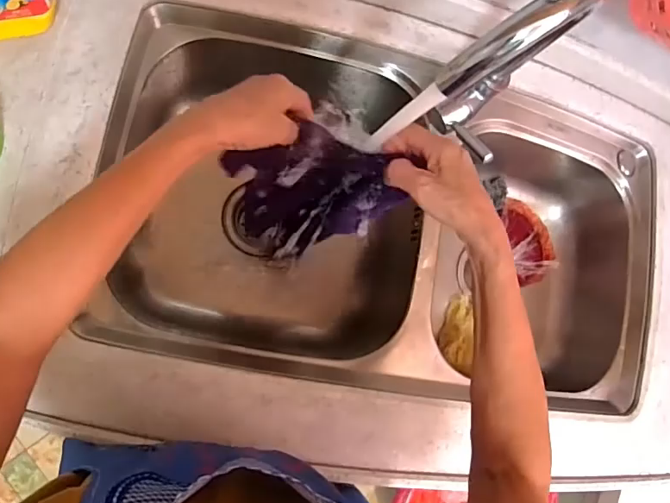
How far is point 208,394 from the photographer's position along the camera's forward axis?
1.695ft

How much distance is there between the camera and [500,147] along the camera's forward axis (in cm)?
83.8

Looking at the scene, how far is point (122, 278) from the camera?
659 mm

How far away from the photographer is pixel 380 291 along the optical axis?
72.6 centimetres

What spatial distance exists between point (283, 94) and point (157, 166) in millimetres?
124

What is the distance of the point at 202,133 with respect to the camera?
1.122 feet

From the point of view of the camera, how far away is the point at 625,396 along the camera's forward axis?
0.666 meters

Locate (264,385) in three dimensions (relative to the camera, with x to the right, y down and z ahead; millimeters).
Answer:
(-72, 139, 535)

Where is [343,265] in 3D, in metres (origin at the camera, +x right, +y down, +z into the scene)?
(0.012, 0.021, 0.800)

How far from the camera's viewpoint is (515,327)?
393mm

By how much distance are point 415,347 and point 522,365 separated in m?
0.251

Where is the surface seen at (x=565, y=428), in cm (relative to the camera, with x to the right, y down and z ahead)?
(30.1, 22.2, 61.1)

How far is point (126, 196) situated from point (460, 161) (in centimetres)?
26.0

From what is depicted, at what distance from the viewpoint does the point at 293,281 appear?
0.791 metres

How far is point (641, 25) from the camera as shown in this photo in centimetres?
42.8
